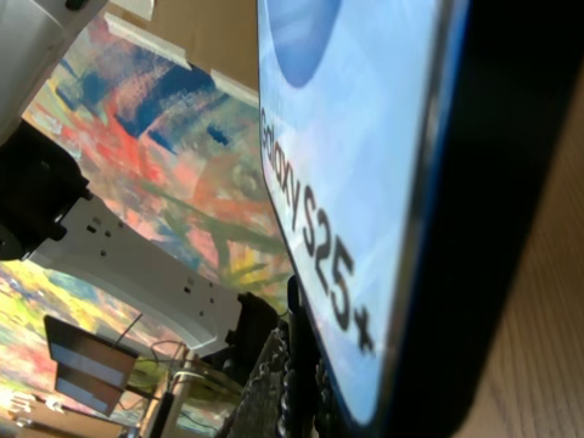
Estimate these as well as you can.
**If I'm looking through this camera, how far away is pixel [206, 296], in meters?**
Approximately 0.398 m.

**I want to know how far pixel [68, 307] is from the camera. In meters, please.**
The depth is 1.858 m.

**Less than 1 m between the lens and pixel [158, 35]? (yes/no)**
yes

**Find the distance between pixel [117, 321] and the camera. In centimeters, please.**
173.0 cm, roughly.

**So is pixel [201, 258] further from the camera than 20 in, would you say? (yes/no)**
yes

